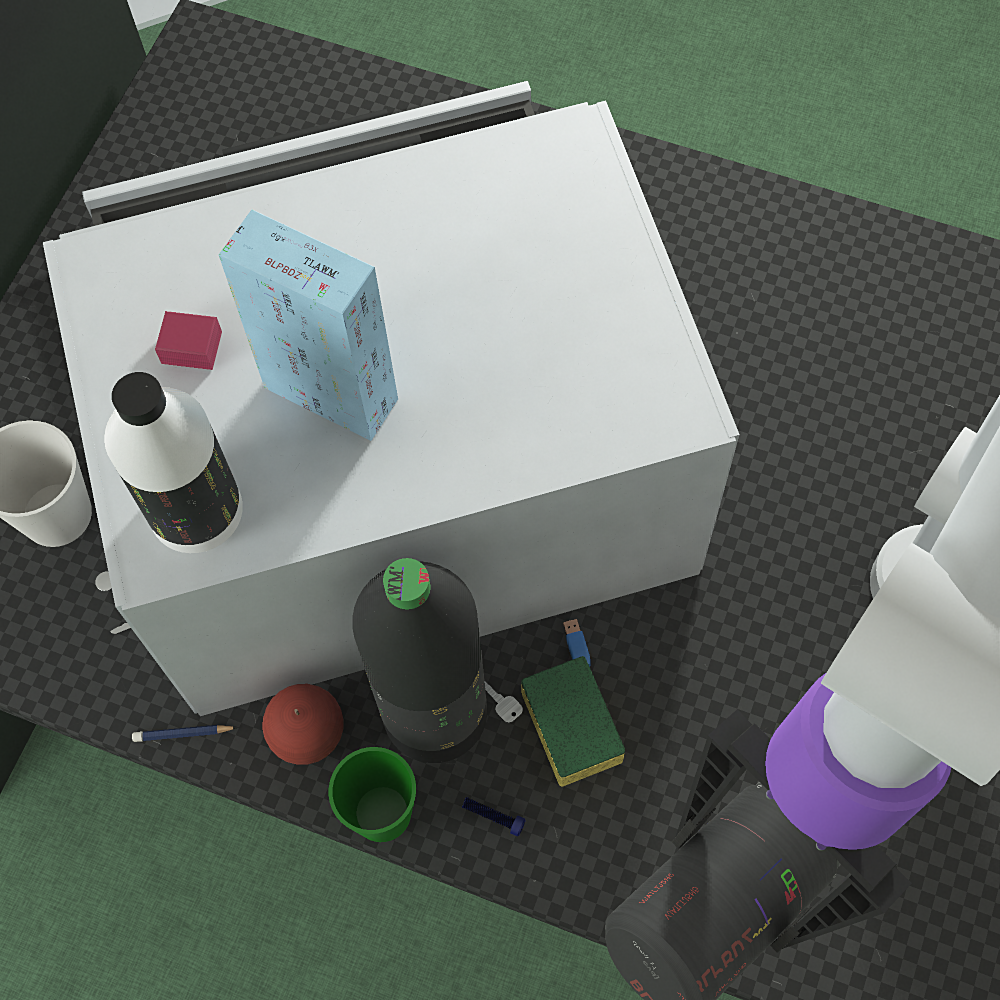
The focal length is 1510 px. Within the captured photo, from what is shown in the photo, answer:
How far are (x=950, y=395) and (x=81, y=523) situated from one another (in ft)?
2.593

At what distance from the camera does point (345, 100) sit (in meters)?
1.534

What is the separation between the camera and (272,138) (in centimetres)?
145.3

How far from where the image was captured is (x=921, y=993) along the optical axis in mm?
1173

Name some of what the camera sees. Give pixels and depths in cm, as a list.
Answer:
- block (188, 340): 109.3 cm
- key (505, 705): 127.0 cm

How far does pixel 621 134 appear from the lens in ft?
4.953

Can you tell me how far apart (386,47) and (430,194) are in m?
1.446

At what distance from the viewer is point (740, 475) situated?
1355mm

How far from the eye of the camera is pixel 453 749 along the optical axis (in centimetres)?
122.9

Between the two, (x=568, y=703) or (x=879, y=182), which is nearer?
(x=568, y=703)

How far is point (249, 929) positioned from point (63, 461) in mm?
849

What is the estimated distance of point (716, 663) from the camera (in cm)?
128.4

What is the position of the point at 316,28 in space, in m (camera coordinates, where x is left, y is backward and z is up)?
(0.307, -2.532, 0.789)

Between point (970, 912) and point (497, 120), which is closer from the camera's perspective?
point (970, 912)

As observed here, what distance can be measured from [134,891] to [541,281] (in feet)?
3.863

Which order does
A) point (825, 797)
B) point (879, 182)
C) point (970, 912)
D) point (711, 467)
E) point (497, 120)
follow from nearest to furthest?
point (825, 797) < point (711, 467) < point (970, 912) < point (497, 120) < point (879, 182)

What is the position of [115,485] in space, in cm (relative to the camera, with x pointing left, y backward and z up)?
(27.3, -107.3, 1.0)

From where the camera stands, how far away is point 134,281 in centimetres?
114.2
